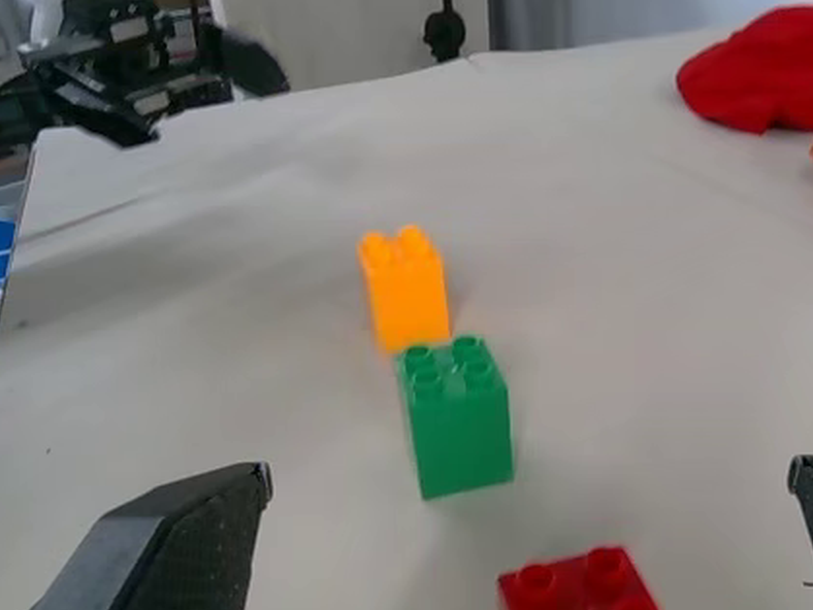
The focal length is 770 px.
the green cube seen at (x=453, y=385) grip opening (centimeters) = 3.0
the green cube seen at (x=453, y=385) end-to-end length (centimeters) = 4.7
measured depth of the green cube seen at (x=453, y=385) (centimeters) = 23.4
